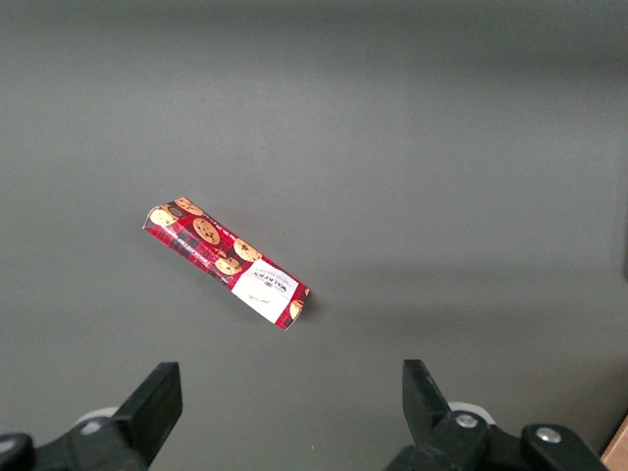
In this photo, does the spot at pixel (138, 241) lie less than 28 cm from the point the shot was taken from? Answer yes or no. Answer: no
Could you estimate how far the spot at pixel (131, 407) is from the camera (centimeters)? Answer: 10.7 cm
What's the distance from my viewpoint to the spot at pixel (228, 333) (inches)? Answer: 22.6 in
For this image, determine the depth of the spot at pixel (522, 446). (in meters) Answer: 0.093 m
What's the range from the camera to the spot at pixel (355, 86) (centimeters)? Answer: 51.2 cm
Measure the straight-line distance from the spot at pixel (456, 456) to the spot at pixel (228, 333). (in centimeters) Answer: 52.7 cm
